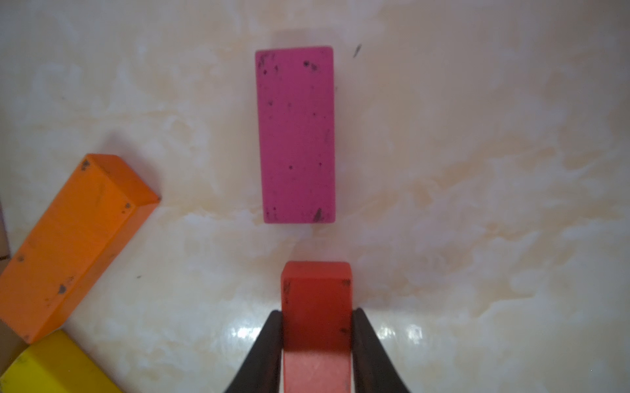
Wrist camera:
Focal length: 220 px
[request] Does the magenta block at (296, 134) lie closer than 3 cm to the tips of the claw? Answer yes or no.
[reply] No.
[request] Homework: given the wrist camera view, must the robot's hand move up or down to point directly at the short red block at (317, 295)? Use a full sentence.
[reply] The gripper, to aim squarely at the short red block at (317, 295), must move in the image up.
